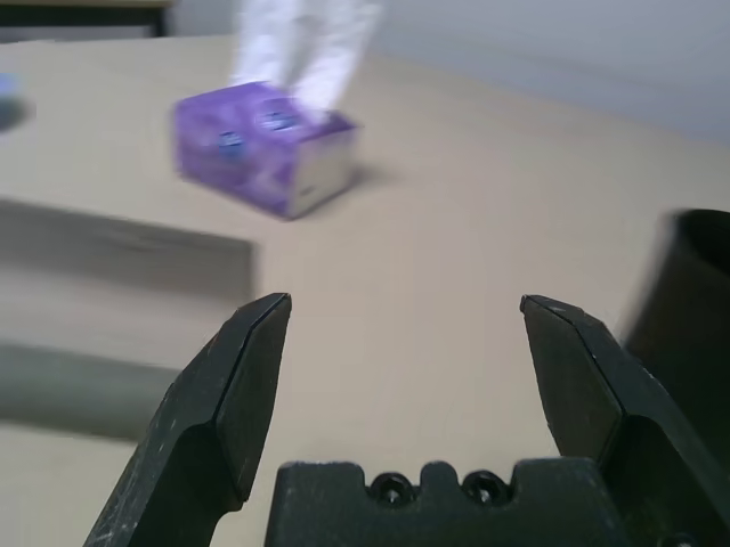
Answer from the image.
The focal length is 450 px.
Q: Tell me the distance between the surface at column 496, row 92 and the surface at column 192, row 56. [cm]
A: Roughly 56.7 centimeters.
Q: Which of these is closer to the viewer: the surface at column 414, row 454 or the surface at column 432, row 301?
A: The surface at column 414, row 454.
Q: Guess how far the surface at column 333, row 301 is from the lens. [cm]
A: Roughly 27.7 centimeters.
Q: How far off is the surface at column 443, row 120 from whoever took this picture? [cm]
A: Roughly 65.9 centimeters.
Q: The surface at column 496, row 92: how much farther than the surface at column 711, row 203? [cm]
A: Roughly 34.4 centimeters.
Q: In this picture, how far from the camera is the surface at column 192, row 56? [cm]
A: Roughly 74.5 centimeters.
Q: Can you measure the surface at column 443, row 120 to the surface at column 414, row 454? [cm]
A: Roughly 56.0 centimeters.
